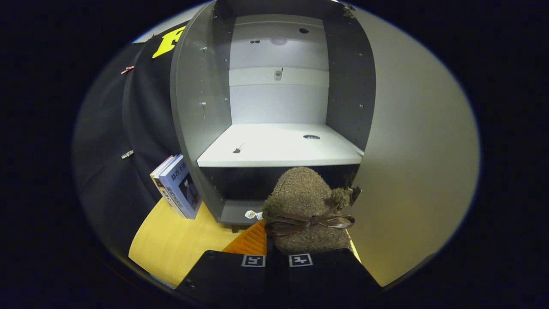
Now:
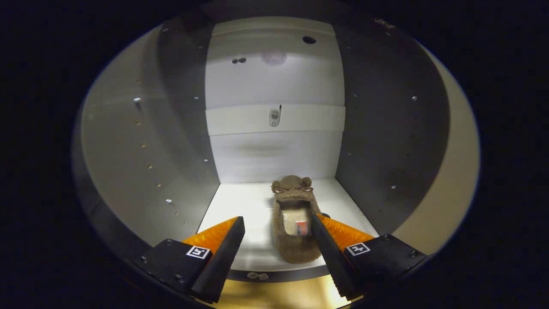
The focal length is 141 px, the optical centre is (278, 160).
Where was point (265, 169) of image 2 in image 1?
[269, 110]
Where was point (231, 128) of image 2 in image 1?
[246, 81]
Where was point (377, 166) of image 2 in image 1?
[349, 99]
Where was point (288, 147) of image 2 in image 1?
[287, 96]
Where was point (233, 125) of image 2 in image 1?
[249, 79]
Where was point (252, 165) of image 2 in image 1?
[259, 109]
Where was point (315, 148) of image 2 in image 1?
[307, 98]
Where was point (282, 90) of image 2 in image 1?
[284, 59]
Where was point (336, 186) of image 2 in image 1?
[326, 128]
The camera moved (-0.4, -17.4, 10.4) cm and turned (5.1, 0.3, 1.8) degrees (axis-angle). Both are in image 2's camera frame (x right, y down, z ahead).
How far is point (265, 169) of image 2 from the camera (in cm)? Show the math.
In image 1: (269, 110)
Lens distortion: too large to triangulate
Depth ≈ 37.8 cm
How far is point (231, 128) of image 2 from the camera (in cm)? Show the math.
In image 1: (246, 81)
Lens distortion: too large to triangulate
Depth ≈ 31.9 cm
